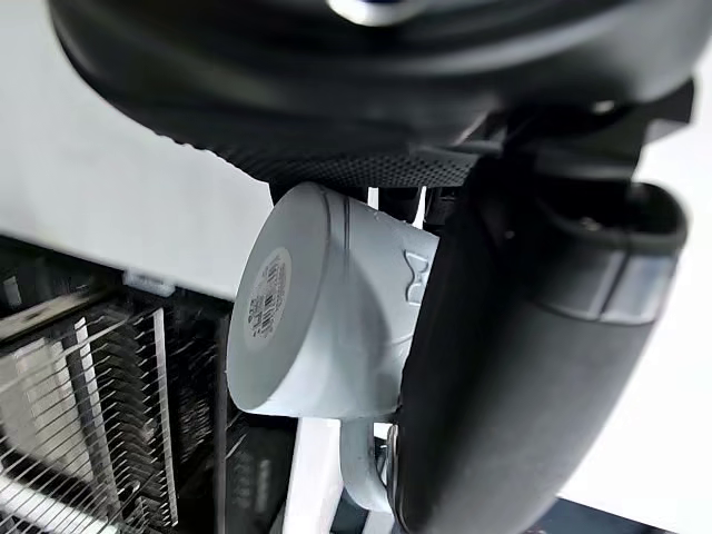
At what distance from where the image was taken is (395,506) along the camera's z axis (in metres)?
0.073

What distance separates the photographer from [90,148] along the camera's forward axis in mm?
345

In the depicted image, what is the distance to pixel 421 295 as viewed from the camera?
0.092 meters

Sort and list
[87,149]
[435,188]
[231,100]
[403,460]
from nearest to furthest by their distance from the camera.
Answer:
1. [231,100]
2. [403,460]
3. [435,188]
4. [87,149]

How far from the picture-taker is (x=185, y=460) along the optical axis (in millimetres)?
528

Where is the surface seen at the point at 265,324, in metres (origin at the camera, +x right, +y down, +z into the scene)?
(-0.031, 0.012, 0.097)

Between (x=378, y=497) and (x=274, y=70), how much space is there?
0.102 m

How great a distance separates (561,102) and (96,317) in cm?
53.2

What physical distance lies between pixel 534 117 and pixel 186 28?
1.80 inches

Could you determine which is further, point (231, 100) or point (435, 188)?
point (435, 188)

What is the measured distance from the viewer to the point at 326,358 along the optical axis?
0.082m

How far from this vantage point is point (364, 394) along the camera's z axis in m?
0.089

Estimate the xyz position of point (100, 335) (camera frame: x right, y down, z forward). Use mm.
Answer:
(-356, 69, 436)

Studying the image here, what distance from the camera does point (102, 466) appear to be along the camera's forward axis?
0.546m

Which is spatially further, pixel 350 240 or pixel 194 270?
pixel 194 270

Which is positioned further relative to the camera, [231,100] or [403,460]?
[403,460]

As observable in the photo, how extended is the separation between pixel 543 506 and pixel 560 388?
0.031 m

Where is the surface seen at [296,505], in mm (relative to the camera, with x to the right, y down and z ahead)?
(-99, 292, 435)

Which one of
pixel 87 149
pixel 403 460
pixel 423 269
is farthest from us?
pixel 87 149

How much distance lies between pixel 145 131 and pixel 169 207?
0.242 feet

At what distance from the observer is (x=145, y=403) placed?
1.602 ft

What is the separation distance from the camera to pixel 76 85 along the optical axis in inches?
12.65

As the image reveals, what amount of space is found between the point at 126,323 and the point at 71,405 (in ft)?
0.677
